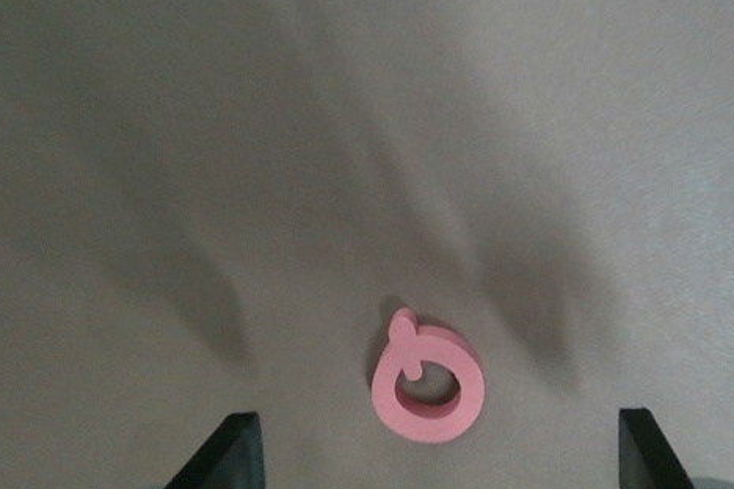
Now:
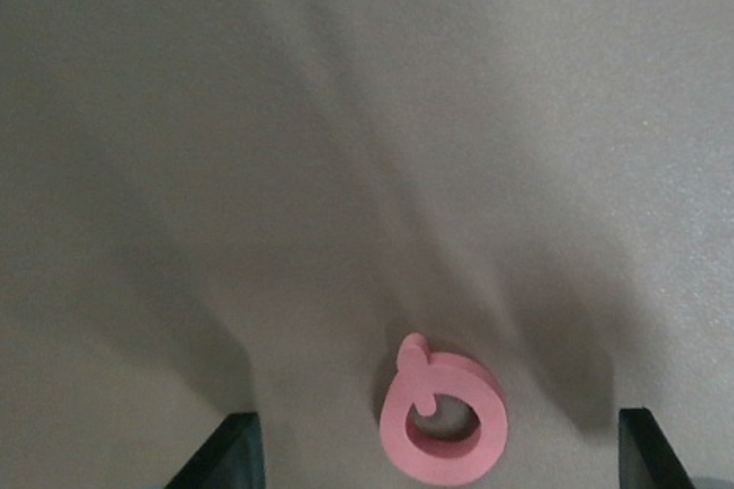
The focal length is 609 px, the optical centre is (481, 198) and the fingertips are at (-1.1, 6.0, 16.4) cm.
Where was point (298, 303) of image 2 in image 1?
[300, 278]
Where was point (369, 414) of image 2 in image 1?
[362, 379]
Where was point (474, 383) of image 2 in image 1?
[456, 352]
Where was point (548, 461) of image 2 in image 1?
[519, 423]
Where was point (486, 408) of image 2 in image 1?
[467, 375]
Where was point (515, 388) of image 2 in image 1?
[491, 357]
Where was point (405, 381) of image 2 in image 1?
[395, 350]
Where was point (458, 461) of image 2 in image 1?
[440, 421]
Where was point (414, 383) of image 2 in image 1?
[403, 351]
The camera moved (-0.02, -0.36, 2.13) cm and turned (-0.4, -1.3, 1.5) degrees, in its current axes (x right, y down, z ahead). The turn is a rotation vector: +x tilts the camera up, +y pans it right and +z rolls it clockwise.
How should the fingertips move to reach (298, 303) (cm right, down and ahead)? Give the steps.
Same point in image 1: (300, 278)
Lens distortion: small
Corrected for the turn = (300, 278) rotated by (0.4, 1.3, -1.5) degrees = (317, 278)
Parallax in y = 278 - 303 = -25 px
Pixels from centre = 278 - 198 = 80 px
Depth = (focal length * move down - pixels from centre * move ahead) / parallax = (609 * (-0.36) - 80 * 2.13) / (-25) = (-219.24 - 170.4) / (-25) = -389.64 / (-25) = 15.6 cm
Right of the camera = (x - centre x) * depth / focal length = (298 - 481) * 15.6 / 609 = -4.7 cm
Down from the camera = (y - centre y) * depth / focal length = (303 - 198) * 15.6 / 609 = 2.7 cm
From the fingertips = (right, down, depth) - fingertips = (-4.7, 2.7, 15.6) - (-1.1, 6.0, 16.4) = (-3.6, -3.3, -0.8) cm
Would closing now pinch that exact spot? no
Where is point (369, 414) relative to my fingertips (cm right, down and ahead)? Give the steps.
Same point in image 1: (362, 379)
Lens distortion: small
Corrected for the turn = (362, 379) rotated by (0.4, 1.3, -1.5) degrees = (381, 377)
Parallax in y = 377 - 414 = -37 px
Pixels from centre = 377 - 198 = 179 px
Depth = (focal length * move down - pixels from centre * move ahead) / parallax = (609 * (-0.36) - 179 * 2.13) / (-37) = (-219.24 - 381.27) / (-37) = -600.51 / (-37) = 16.2 cm
Right of the camera = (x - centre x) * depth / focal length = (369 - 481) * 16.2 / 609 = -3.0 cm
Down from the camera = (y - centre y) * depth / focal length = (414 - 198) * 16.2 / 609 = 5.7 cm
From the fingertips = (right, down, depth) - fingertips = (-3.0, 5.7, 16.2) - (-1.1, 6.0, 16.4) = (-1.9, -0.3, -0.2) cm
Would closing now pinch that exact spot? yes
